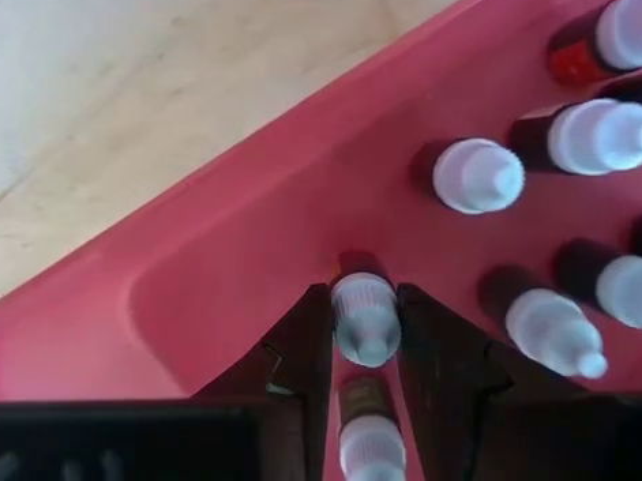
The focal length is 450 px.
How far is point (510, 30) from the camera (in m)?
0.130
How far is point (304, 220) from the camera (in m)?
0.139
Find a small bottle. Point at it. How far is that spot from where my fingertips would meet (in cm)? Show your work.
Where the fingertips would meet: pixel (371, 309), depth ~ 10.9 cm
Small bottle: pixel (596, 138), depth ~ 9.5 cm
Forward = object depth - fingertip depth = 9.5 - 10.9 = -1.4 cm
Right of the fingertips ~ 4.7 cm
Down from the fingertips ~ -3.9 cm
Distance = sqrt(forward**2 + right**2 + down**2) = sqrt((-1.4)**2 + 4.7**2 + (-3.9)**2) = 6.3 cm
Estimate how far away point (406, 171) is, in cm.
13.6
